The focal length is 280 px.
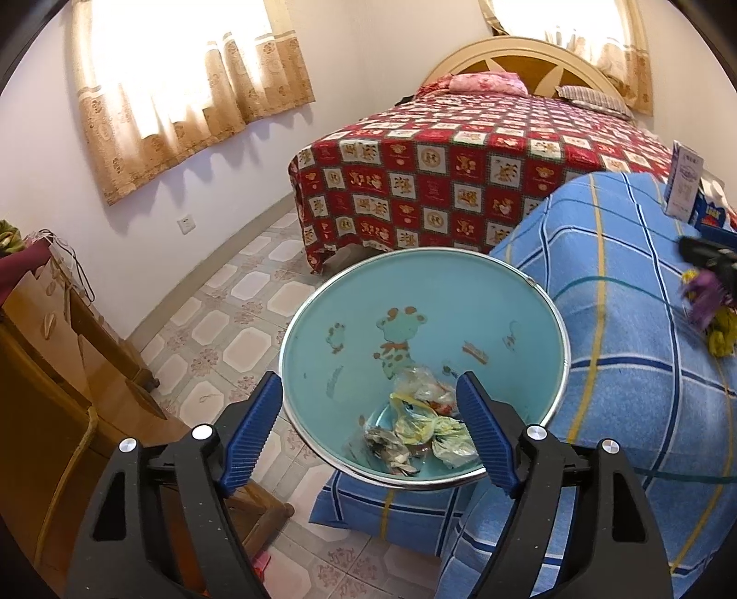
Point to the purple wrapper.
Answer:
(704, 298)

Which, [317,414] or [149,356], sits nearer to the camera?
[317,414]

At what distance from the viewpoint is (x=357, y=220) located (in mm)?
970

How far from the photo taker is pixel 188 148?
107.2 centimetres

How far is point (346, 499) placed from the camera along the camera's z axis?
1.058 ft

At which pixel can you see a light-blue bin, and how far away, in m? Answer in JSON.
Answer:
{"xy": [350, 313], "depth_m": 0.294}

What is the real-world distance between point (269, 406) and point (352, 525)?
36.9 centimetres

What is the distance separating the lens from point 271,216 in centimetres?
177.5

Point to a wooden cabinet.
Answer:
(56, 367)

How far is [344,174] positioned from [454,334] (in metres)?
0.714

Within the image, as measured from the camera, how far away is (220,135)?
47.16 inches

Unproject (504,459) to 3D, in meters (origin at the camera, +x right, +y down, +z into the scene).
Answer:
(0.038, 0.044, 0.064)

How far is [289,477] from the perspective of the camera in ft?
2.187

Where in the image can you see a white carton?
(685, 183)

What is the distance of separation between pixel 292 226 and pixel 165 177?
855mm

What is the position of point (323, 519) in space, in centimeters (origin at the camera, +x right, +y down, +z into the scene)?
(-6.8, 32.5, 33.2)

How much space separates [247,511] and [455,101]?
192.0 centimetres

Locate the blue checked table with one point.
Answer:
[635,322]

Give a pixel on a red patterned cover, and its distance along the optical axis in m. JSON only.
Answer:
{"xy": [460, 173], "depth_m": 0.658}

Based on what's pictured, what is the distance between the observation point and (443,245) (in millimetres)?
853

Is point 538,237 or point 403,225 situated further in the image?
point 403,225

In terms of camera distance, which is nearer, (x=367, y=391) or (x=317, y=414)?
(x=317, y=414)

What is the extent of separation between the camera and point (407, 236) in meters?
0.906
